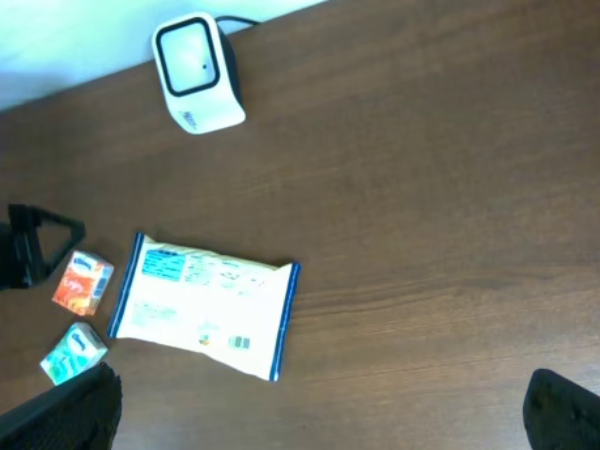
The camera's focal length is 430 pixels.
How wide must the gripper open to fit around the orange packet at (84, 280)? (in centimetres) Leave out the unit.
6

